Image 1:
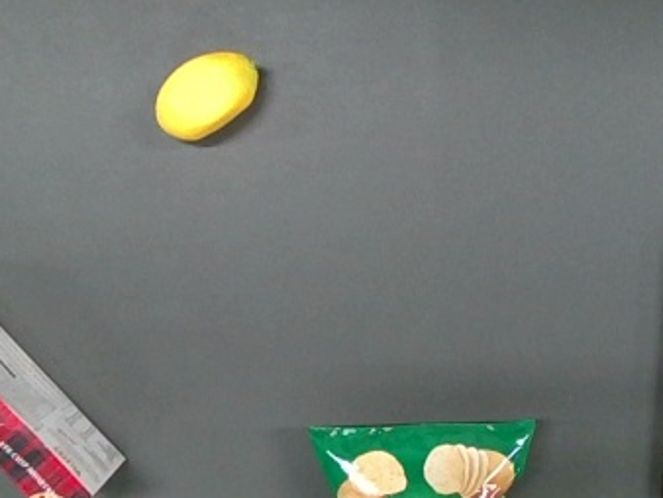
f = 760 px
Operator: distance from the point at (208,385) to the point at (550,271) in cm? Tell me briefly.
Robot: Around 28.9cm.
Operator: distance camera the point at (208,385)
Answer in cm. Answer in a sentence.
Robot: The camera is 61.5cm from the point at (208,385).
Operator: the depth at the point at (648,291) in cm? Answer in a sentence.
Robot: I'd estimate 59.9cm.
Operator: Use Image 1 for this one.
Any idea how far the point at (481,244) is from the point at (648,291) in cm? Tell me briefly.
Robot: roughly 14.0cm
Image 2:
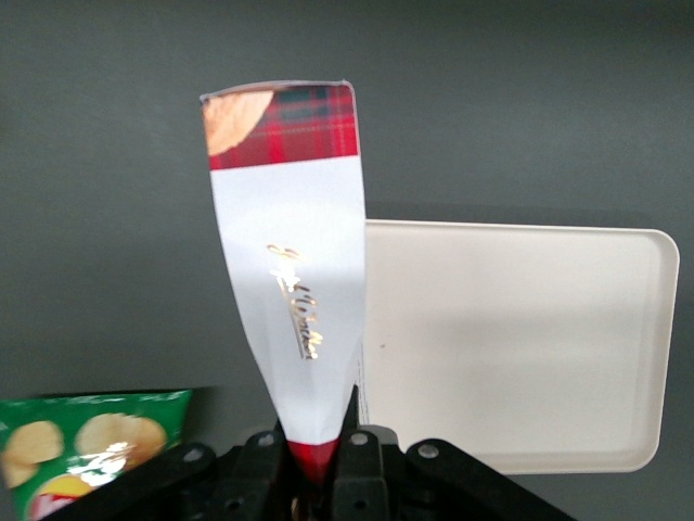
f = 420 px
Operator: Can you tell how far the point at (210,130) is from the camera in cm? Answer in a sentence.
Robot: It's 11.0cm away.
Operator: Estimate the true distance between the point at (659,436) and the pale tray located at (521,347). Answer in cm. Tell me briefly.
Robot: Roughly 19.2cm in a straight line.
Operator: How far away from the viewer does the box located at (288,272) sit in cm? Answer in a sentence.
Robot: I'd estimate 11.2cm.
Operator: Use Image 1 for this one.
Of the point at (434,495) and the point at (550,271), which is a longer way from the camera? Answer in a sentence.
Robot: The farther one is the point at (550,271).
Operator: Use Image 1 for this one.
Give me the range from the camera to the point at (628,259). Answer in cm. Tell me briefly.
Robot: Approximately 59.9cm.
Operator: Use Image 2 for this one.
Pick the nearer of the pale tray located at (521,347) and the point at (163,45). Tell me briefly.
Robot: The point at (163,45), by the look of it.
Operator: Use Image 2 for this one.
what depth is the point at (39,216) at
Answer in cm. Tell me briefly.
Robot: Close to 39.9cm.
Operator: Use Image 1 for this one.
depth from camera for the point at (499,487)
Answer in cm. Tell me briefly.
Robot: Close to 53.1cm.
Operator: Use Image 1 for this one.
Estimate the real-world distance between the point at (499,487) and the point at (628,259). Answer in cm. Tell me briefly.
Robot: approx 21.0cm
